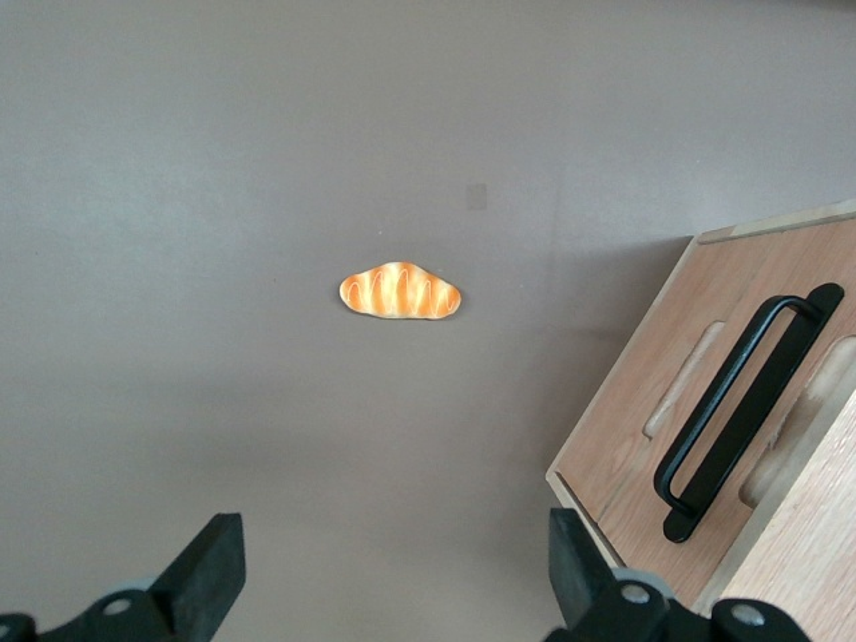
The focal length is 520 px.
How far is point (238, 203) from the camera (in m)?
0.59
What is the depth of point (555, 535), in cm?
13.6
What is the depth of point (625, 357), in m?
0.59
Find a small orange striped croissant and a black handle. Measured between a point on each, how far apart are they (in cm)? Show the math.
Small orange striped croissant: at (393, 290), depth ~ 56.4 cm
Black handle: at (816, 308), depth ~ 34.8 cm
Difference across the image ~ 30.2 cm
Depth difference = 56.4 - 34.8 = 21.6 cm
Straight-line distance = sqrt(difference across the image**2 + depth difference**2) = sqrt(30.2**2 + 21.6**2) = 37.1 cm
